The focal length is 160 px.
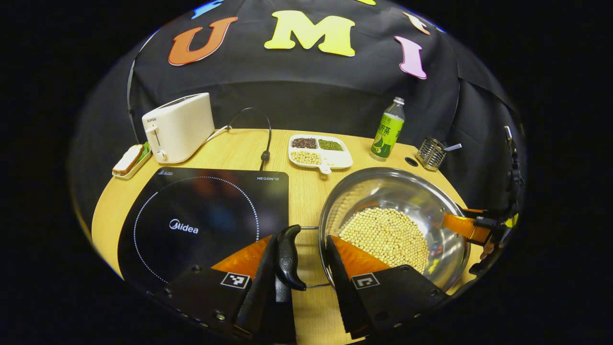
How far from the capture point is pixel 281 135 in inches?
17.28

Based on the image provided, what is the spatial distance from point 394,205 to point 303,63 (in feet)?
1.885

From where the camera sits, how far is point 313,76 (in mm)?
448

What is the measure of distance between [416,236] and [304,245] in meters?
0.195

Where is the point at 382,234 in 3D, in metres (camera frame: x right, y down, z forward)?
(0.118, 0.102, 0.196)

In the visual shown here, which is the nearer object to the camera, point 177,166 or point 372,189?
point 372,189

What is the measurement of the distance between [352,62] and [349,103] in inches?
7.94

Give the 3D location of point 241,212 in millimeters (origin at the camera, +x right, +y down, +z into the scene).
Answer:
(-78, 52, 171)

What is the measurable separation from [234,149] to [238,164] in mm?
73

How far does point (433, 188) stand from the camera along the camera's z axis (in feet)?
0.684

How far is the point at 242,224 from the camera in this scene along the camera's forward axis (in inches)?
6.20

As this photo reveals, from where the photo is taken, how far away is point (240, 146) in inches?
14.35

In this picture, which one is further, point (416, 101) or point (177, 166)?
point (416, 101)

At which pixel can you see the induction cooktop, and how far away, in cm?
[201,225], 14.0 cm

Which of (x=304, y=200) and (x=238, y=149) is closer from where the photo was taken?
(x=304, y=200)

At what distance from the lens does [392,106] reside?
0.300 m

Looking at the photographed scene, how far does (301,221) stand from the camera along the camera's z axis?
8.33 inches

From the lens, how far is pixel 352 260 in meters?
0.098

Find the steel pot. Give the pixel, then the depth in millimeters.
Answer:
(398, 225), 211 millimeters
